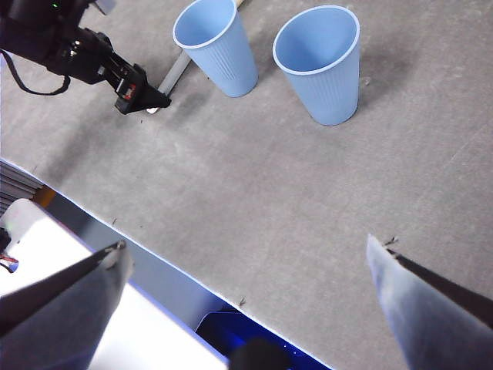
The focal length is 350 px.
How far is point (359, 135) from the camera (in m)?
0.39
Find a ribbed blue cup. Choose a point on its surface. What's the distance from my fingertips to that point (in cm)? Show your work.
Where the fingertips would meet: pixel (252, 250), depth ≈ 13.4 cm
Ribbed blue cup: pixel (208, 28), depth ≈ 44.3 cm
Forward = object depth − fingertip depth = 44.3 − 13.4 = 30.9 cm
Right of the fingertips ≈ -5.6 cm
Down from the fingertips ≈ -22.3 cm
Distance = √(forward² + right² + down²) = √(30.9² + (-5.6)² + (-22.3)²) = 38.5 cm
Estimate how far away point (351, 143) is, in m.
0.39
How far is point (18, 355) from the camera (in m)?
0.07
